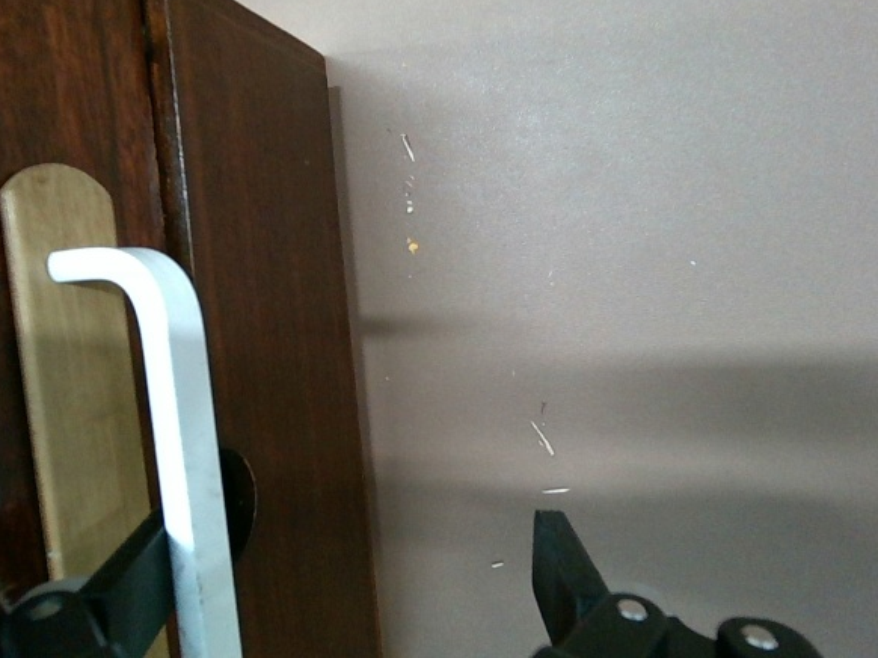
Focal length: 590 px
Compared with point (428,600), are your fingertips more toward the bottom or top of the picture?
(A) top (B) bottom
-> (A)
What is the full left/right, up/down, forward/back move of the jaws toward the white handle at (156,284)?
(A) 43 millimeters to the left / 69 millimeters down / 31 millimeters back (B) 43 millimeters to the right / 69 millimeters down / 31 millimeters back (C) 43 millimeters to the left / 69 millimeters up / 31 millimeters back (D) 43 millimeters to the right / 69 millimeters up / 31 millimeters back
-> (C)
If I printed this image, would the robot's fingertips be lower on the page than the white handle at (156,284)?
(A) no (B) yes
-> (B)
